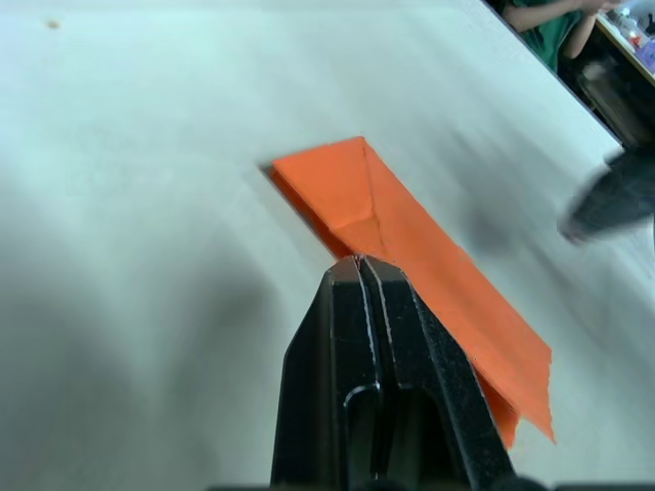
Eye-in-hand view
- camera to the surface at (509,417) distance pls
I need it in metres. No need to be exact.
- About 0.14 m.
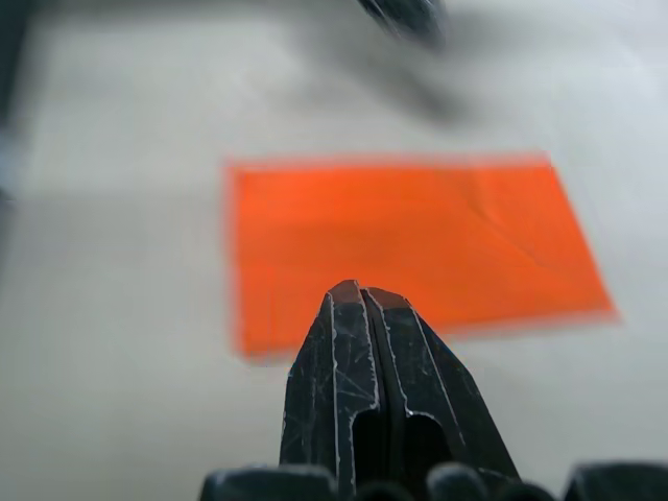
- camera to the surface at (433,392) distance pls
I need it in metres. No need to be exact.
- About 0.06 m.
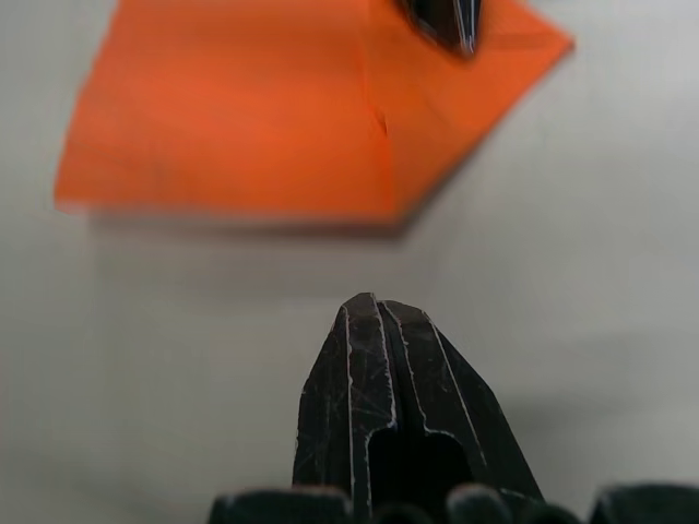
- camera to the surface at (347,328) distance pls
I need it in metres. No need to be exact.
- About 0.07 m.
